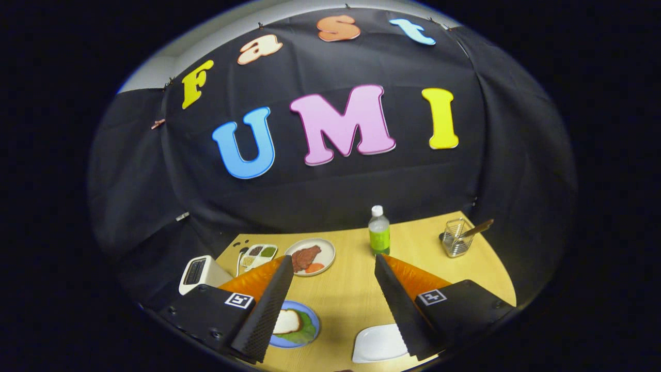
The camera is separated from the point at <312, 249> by 58 centimeters.
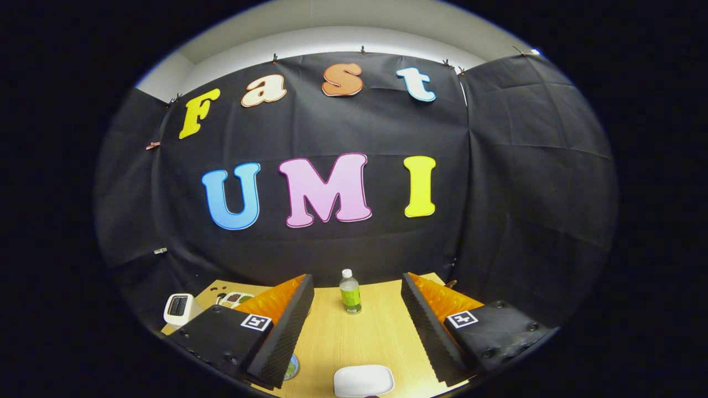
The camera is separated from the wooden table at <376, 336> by 40 centimeters.
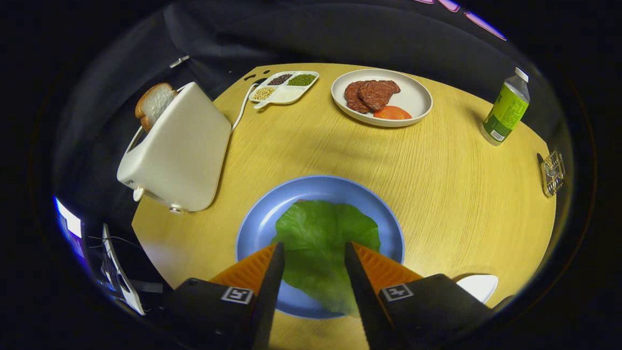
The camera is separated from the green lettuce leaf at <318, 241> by 18 centimeters.
